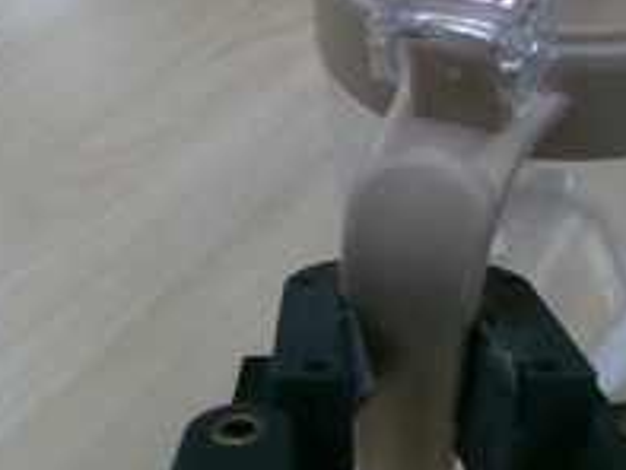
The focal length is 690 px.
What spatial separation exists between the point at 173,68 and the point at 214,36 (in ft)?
0.086

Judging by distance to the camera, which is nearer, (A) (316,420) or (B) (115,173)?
(A) (316,420)

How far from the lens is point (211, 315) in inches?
7.29

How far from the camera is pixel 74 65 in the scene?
11.18 inches

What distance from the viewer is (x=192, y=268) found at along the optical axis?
7.77 inches

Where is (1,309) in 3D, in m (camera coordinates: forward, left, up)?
(0.195, 0.086, -0.021)

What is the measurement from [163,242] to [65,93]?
0.098 m

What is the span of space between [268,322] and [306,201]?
0.151 ft

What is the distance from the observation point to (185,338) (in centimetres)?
18.1

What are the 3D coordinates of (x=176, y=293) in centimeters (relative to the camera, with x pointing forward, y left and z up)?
(19.2, 3.7, -1.6)

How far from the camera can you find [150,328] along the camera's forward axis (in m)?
0.184

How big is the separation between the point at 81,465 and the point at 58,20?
22.1 centimetres

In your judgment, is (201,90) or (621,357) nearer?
(621,357)

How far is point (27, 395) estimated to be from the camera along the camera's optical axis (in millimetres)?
174

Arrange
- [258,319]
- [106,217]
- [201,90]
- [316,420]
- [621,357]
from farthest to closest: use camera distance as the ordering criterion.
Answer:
[201,90], [106,217], [258,319], [621,357], [316,420]

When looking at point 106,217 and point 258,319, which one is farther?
point 106,217

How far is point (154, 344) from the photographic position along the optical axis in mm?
181

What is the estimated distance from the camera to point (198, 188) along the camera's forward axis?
0.221 m

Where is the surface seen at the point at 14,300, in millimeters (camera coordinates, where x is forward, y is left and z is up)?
(197, 84, -18)

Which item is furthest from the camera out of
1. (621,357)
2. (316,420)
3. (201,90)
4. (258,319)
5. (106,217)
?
(201,90)

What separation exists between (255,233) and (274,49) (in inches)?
3.95

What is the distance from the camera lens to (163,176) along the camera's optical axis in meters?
0.228

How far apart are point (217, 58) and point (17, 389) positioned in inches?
5.93
